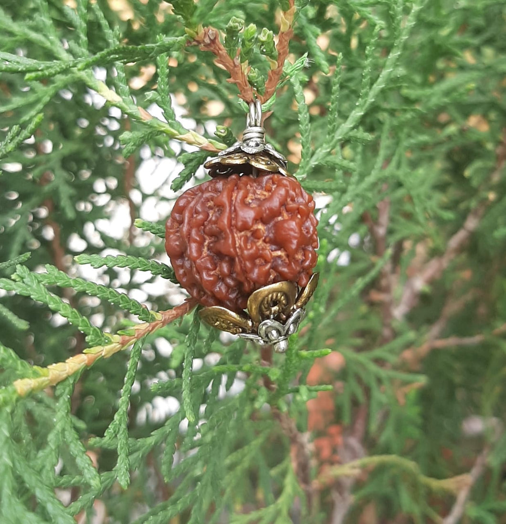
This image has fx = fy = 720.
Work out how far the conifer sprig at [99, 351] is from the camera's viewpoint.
About 4.3 inches from the camera.

